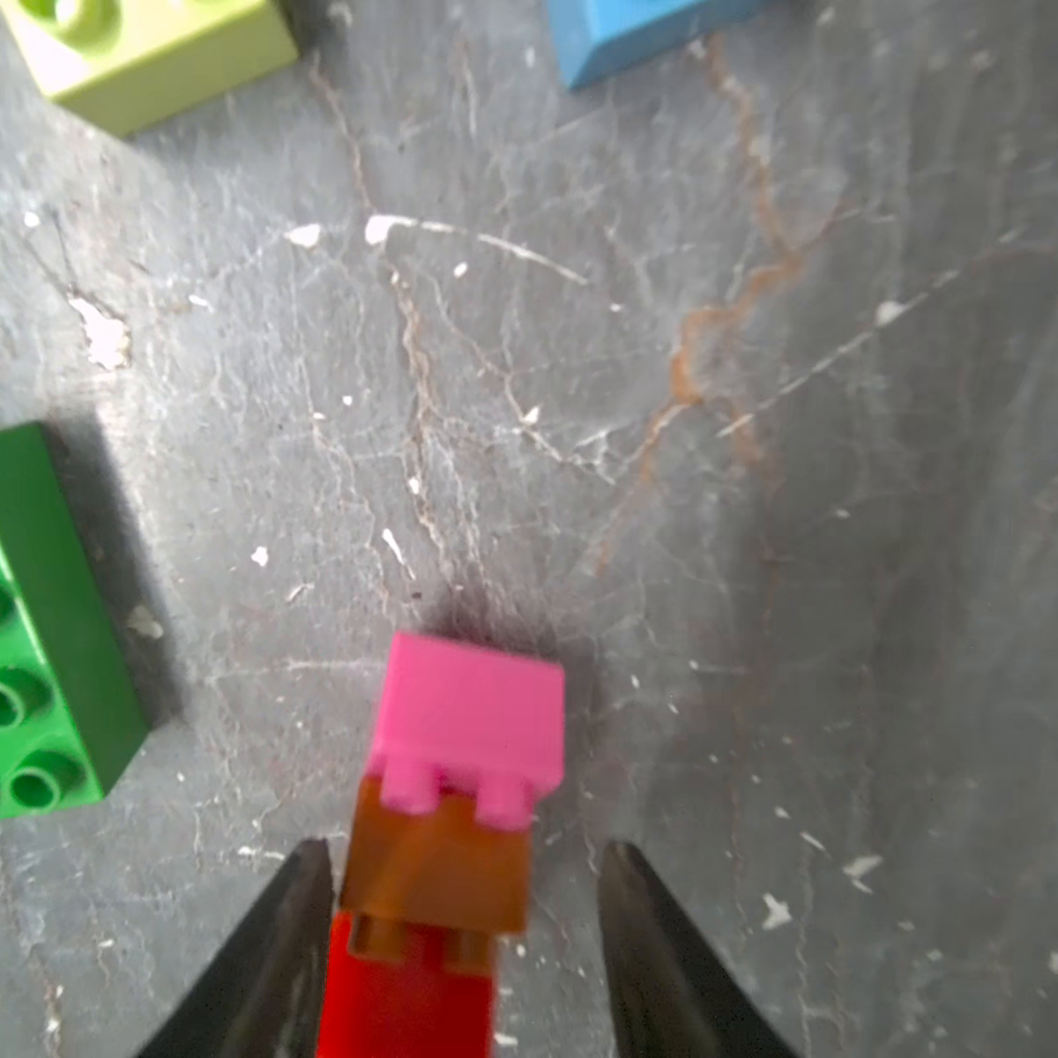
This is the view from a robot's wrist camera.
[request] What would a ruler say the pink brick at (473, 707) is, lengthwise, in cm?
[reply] 3.2 centimeters
